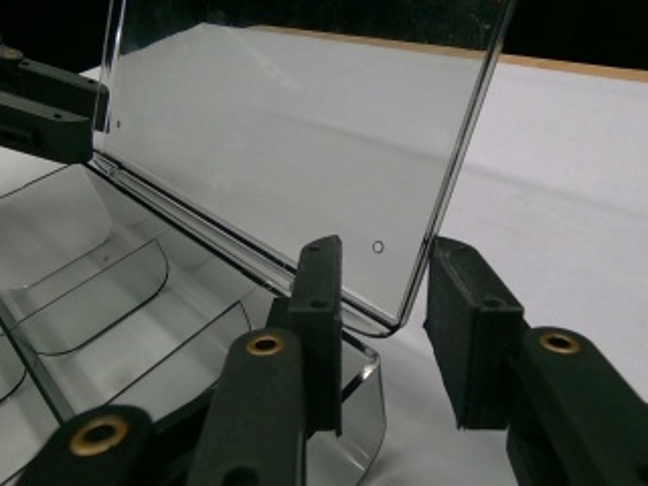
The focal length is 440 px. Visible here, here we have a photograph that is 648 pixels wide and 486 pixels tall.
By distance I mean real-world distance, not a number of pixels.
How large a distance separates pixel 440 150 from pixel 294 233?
4.8 cm

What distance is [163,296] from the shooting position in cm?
19.2

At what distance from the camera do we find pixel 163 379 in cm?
13.5

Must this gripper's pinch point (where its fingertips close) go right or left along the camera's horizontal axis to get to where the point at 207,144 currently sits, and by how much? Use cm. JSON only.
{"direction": "left", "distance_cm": 5.4}

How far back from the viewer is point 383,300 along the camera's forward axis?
100 mm

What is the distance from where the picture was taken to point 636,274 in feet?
0.522

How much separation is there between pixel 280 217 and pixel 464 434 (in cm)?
8.3

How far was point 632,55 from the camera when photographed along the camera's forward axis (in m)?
1.433

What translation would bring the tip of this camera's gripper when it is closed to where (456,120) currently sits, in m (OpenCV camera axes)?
(0.012, -0.033, -0.024)

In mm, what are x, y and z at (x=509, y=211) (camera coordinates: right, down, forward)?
(86, -15, 200)

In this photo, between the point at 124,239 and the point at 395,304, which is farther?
the point at 124,239

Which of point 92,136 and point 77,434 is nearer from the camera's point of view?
point 77,434

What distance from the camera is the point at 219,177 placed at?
147 millimetres

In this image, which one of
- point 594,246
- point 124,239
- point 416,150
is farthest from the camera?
point 124,239

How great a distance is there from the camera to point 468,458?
12.1cm

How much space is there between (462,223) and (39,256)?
0.197 meters

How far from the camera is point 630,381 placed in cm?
12.9

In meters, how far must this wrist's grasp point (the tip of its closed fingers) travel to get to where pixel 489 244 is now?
0.093

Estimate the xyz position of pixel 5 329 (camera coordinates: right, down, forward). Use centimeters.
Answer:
(-10.9, 3.0, 15.6)

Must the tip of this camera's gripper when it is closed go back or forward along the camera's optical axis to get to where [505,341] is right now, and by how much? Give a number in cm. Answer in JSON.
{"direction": "back", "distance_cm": 4.2}

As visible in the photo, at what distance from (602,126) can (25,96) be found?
29.9cm

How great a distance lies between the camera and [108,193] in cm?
20.0

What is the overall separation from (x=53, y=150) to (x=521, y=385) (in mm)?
202

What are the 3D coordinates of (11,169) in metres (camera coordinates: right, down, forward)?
(-0.223, -0.053, 0.323)

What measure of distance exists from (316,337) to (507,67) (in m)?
0.324

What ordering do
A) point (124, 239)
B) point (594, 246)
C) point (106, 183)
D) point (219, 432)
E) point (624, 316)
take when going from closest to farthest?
point (219, 432), point (624, 316), point (594, 246), point (106, 183), point (124, 239)

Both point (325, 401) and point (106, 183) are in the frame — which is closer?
point (325, 401)
